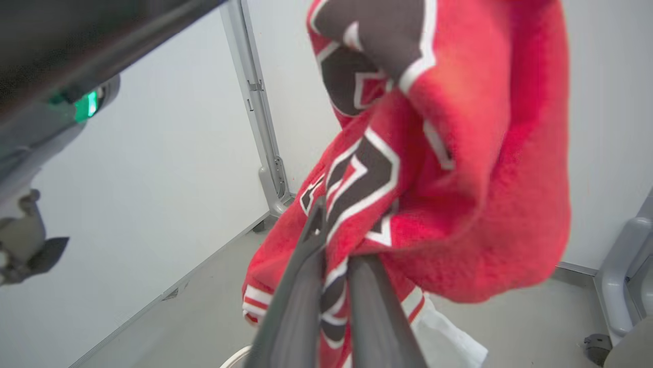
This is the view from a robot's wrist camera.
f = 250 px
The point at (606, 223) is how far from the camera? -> About 46.9 cm
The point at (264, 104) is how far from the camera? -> About 78.7 cm
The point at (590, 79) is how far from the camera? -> About 39.0 cm
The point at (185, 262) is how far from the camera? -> About 64.4 cm
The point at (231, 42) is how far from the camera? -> About 62.0 cm
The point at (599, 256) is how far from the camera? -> About 50.1 cm
